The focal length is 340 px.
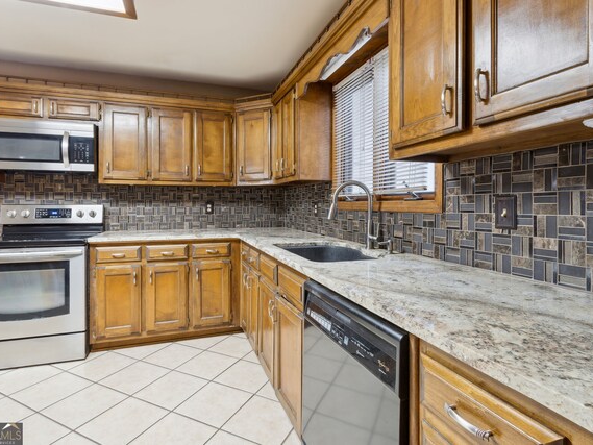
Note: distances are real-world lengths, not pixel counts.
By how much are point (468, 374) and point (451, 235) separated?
0.98m

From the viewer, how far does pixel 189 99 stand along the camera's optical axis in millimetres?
3221

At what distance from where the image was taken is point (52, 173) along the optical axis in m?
3.07

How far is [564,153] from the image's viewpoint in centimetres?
110

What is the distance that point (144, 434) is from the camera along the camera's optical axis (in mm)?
1724

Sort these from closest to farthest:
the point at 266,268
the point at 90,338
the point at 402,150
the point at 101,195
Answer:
1. the point at 402,150
2. the point at 266,268
3. the point at 90,338
4. the point at 101,195

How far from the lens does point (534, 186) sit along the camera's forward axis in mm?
1199

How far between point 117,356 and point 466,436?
2687 mm

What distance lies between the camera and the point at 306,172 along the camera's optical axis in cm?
269

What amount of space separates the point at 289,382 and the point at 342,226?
120 centimetres

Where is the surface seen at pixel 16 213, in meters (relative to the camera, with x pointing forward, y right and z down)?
(2.93, -2.48, -0.08)

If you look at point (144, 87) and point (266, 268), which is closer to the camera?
point (266, 268)

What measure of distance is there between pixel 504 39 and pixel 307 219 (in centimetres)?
239

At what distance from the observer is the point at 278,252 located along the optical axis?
1871 millimetres

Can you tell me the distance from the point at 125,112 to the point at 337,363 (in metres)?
2.91

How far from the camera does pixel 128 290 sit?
9.02ft

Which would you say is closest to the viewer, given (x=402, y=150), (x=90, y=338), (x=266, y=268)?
(x=402, y=150)

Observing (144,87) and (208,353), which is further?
(144,87)

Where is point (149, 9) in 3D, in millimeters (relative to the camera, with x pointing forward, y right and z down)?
(2189, -967, -1396)

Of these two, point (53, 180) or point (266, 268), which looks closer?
point (266, 268)

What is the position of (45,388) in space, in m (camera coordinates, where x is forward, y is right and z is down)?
(2.14, -1.62, 1.07)

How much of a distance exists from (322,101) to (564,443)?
2.58 m

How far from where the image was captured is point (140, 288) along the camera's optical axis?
2786 millimetres
